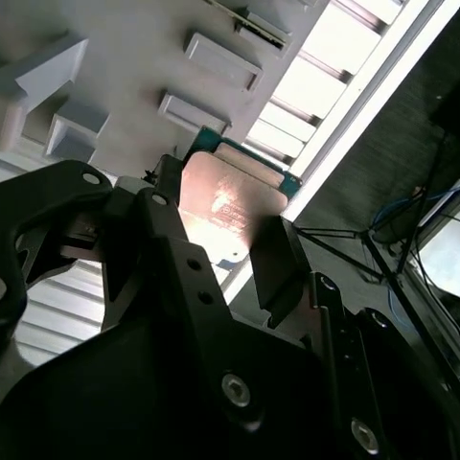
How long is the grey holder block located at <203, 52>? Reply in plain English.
At full length, the grey holder block located at <203, 52> measures close to 0.057 metres.
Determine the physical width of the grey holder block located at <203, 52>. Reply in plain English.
A grasp on the grey holder block located at <203, 52> requires a jaw opening of about 0.018 metres.
